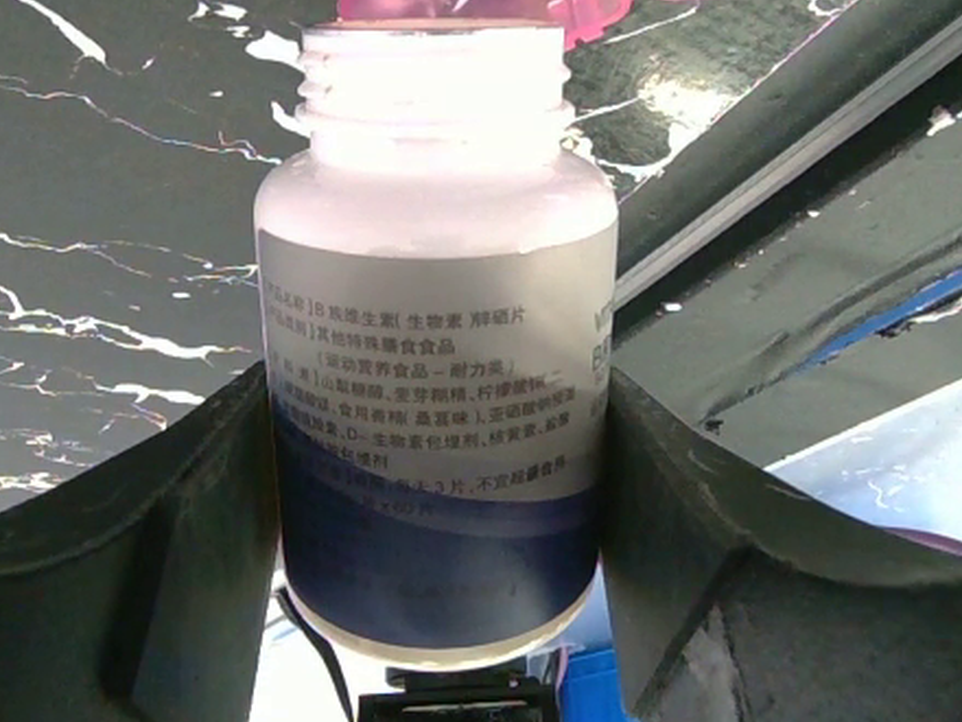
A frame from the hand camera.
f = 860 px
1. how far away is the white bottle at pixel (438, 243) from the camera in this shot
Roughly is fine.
4 in.
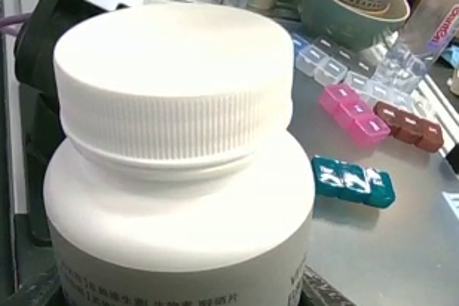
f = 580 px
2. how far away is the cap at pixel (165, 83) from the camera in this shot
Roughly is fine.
3 in.
